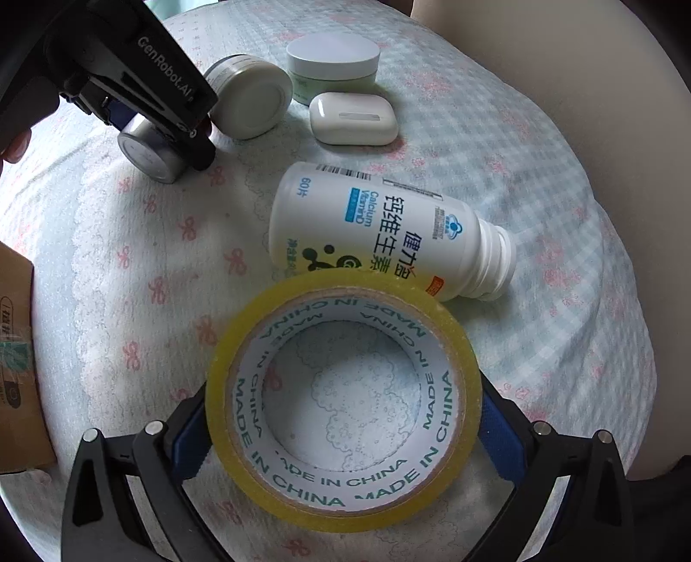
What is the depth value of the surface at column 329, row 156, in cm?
The depth is 14.7 cm.
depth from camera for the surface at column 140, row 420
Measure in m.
0.095 m.
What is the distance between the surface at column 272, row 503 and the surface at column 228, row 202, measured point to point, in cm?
Roughly 14.5 cm.
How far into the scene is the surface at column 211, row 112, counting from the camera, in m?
Approximately 0.111 m.
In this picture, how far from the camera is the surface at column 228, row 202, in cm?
The depth is 13.2 cm.
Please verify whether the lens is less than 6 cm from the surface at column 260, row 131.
nope
